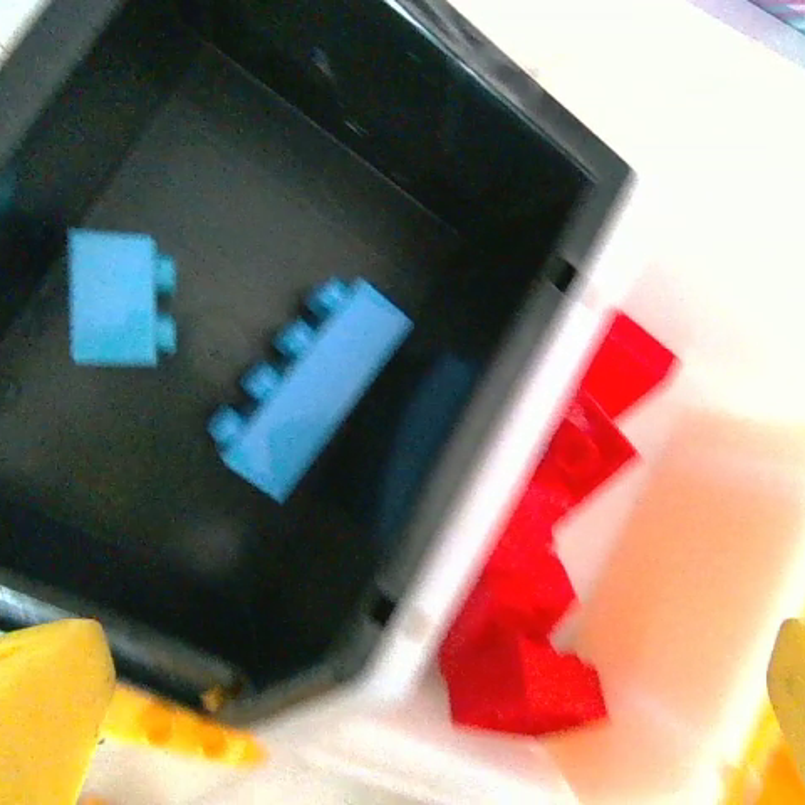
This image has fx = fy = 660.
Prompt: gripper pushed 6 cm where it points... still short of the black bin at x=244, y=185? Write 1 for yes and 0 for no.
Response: 1

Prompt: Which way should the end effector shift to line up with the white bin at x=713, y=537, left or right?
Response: right

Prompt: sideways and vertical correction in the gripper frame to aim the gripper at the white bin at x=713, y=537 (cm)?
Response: 9.3 to the right / 6.3 down

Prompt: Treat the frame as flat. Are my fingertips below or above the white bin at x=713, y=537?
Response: below

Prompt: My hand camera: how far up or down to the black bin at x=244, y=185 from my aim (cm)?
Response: 4.5 up

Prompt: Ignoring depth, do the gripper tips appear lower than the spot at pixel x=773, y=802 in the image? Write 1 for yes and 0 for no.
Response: 0

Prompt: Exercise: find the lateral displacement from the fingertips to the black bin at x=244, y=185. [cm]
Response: 5.9 to the left

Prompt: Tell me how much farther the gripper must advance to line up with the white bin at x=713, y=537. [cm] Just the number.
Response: 10.9

